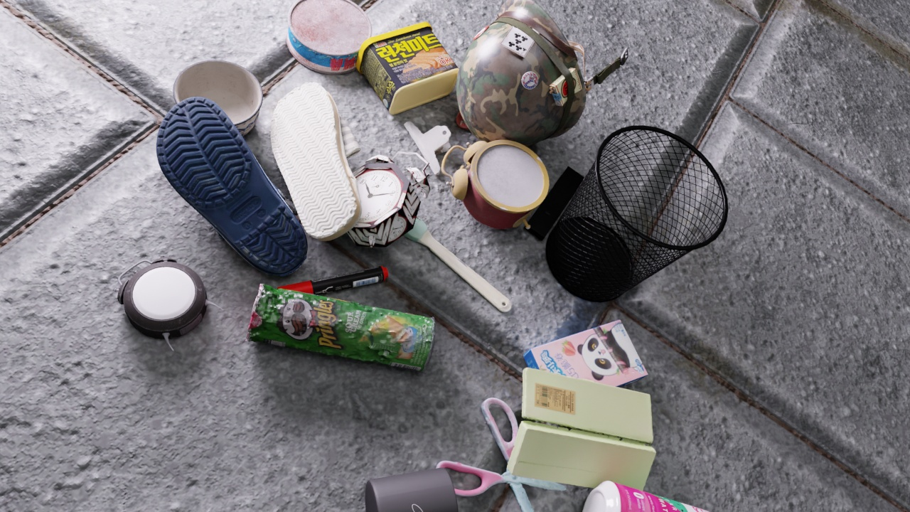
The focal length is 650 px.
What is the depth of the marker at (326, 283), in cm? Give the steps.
Opposite edges: (279, 288), (386, 268)
Real span across the view ~ 14.3 cm
Apparent span = sqrt((386 - 279)**2 + (288 - 268)**2) = 109 px
Depth = focal length * real span / apparent span = 650 * 14.3 / 109 = 85.3 cm
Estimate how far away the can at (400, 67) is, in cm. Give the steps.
Opposite edges: (368, 81), (447, 52)
Real span across the view ~ 13.3 cm
Apparent span = sqrt((447 - 368)**2 + (81 - 52)**2) = 84 px
Depth = focal length * real span / apparent span = 650 * 13.3 / 84 = 102.9 cm
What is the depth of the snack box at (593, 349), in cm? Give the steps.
Opposite edges: (527, 367), (628, 334)
Real span across the view ~ 14.5 cm
Apparent span = sqrt((628 - 527)**2 + (367 - 334)**2) = 106 px
Depth = focal length * real span / apparent span = 650 * 14.5 / 106 = 88.9 cm
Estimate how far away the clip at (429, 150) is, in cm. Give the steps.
Opposite edges: (407, 121), (438, 173)
Real span across the view ~ 9.3 cm
Apparent span = sqrt((438 - 407)**2 + (173 - 121)**2) = 61 px
Depth = focal length * real span / apparent span = 650 * 9.3 / 61 = 99.1 cm
